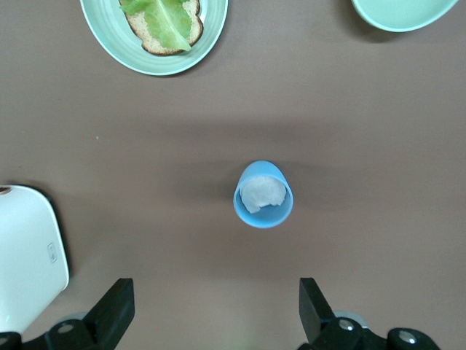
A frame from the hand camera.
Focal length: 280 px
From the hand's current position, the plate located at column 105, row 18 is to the left.
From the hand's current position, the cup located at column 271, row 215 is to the right.
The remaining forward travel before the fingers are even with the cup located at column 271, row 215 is 25.0 cm.
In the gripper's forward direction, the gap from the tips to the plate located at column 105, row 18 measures 25.5 cm.
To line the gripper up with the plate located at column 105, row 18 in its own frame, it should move 17.3 cm left and 26.6 cm up.
